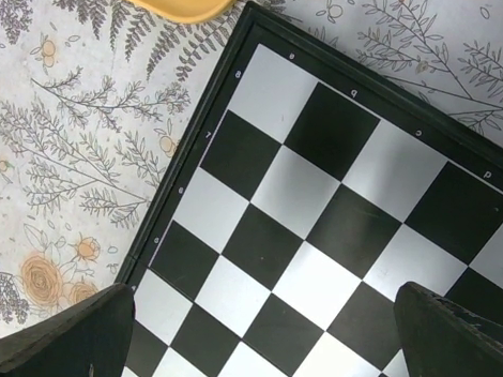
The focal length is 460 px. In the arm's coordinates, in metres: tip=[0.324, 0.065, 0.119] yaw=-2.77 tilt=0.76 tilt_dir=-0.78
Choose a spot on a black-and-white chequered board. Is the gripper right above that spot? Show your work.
Black-and-white chequered board: at (330, 211)
Spot straight below the gripper: (332, 237)
Gap right in the picture ≈ -0.001 m
Gap up in the picture ≈ 0.013 m
Picture right, in the arm's axes = (cos(yaw), sin(yaw)) = (cos(-2.77), sin(-2.77)) = (-0.932, -0.363)
Picture up, in the arm's axes = (-sin(yaw), cos(yaw)) = (0.363, -0.932)
Move = gap right * picture right + gap up * picture up = -0.001 * (-0.932, -0.363) + 0.013 * (0.363, -0.932) = (0.006, -0.012) m
Target = tip + move = (0.324, 0.065) + (0.006, -0.012) = (0.330, 0.053) m
Distance to move = sqrt(0.006^2 + (-0.012)^2) = 0.013 m
Lined up (within 0.02 m)? 0.013 < 0.02, so yes
